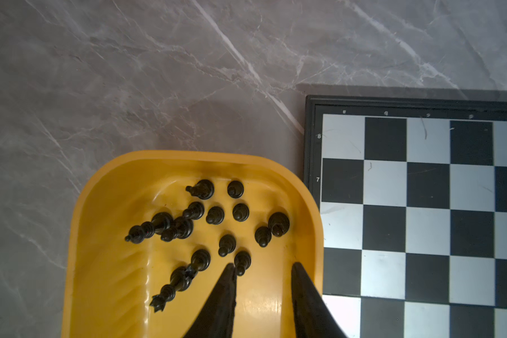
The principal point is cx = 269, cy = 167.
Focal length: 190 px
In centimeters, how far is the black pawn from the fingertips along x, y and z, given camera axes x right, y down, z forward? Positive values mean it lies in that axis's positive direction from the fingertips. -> (-1.9, 3.0, 7.6)
